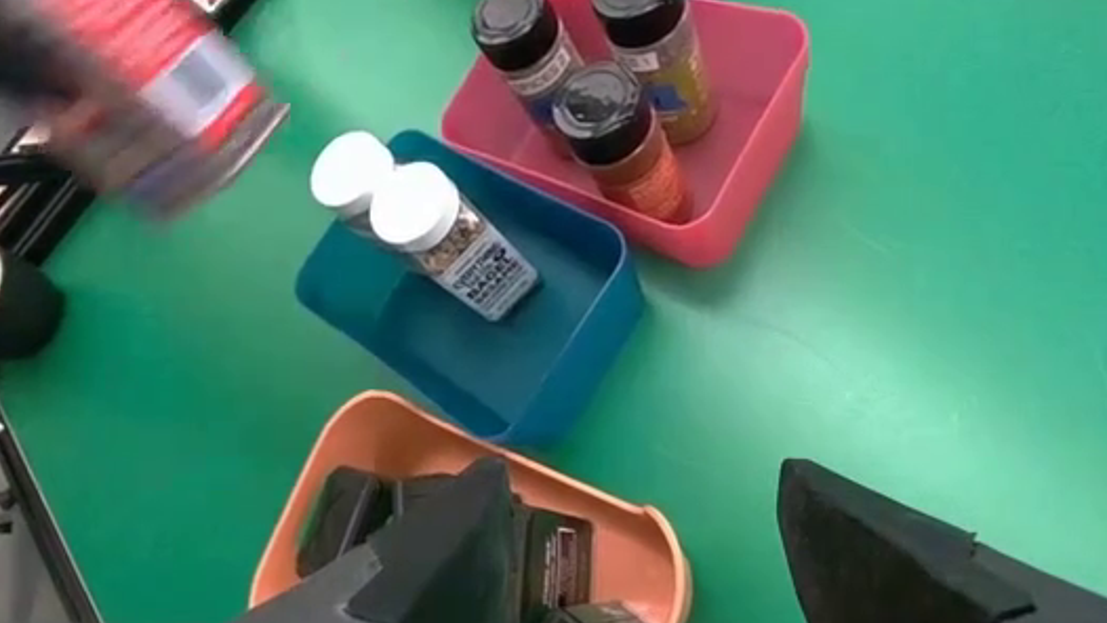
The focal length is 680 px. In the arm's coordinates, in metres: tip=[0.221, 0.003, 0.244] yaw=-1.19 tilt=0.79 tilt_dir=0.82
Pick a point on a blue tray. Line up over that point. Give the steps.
Blue tray: pixel (508, 373)
Where the gripper would land: (814, 566)
Error right in the picture ≈ -0.164 m
Error up in the picture ≈ 0.116 m
Picture right, in the arm's axes = (cos(yaw), sin(yaw)) = (cos(-1.19), sin(-1.19)) = (0.372, -0.928)
Picture up, in the arm's axes = (-sin(yaw), cos(yaw)) = (0.928, 0.372)
Move = error right · picture right + error up · picture up = -0.164 · (0.372, -0.928) + 0.116 · (0.928, 0.372) = (0.047, 0.195) m
New position = tip + move = (0.221, 0.003) + (0.047, 0.195) = (0.268, 0.198) m
Distance to move = √(0.047² + 0.195²) = 0.201 m
Already lined up (within 0.02 m)? 0.201 ≥ 0.02, so no
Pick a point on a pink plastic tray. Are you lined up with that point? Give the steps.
Pink plastic tray: pixel (756, 68)
Where the gripper would land: (814, 566)
Error right in the picture ≈ 0.002 m
Error up in the picture ≈ 0.264 m
Picture right, in the arm's axes = (cos(yaw), sin(yaw)) = (cos(-1.19), sin(-1.19)) = (0.372, -0.928)
Picture up, in the arm's axes = (-sin(yaw), cos(yaw)) = (0.928, 0.372)
Move = error right · picture right + error up · picture up = 0.002 · (0.372, -0.928) + 0.264 · (0.928, 0.372) = (0.246, 0.096) m
New position = tip + move = (0.221, 0.003) + (0.246, 0.096) = (0.467, 0.099) m
Distance to move = √(0.246² + 0.096²) = 0.264 m
Lined up (within 0.02 m)? 0.264 ≥ 0.02, so no
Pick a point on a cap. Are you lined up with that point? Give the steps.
Cap: pixel (415, 205)
Where the gripper would land: (814, 566)
Error right in the picture ≈ -0.160 m
Error up in the picture ≈ 0.171 m
Picture right, in the arm's axes = (cos(yaw), sin(yaw)) = (cos(-1.19), sin(-1.19)) = (0.372, -0.928)
Picture up, in the arm's axes = (-sin(yaw), cos(yaw)) = (0.928, 0.372)
Move = error right · picture right + error up · picture up = -0.160 · (0.372, -0.928) + 0.171 · (0.928, 0.372) = (0.099, 0.212) m
New position = tip + move = (0.221, 0.003) + (0.099, 0.212) = (0.320, 0.215) m
Distance to move = √(0.099² + 0.212²) = 0.234 m
Lined up (within 0.02 m)? 0.234 ≥ 0.02, so no
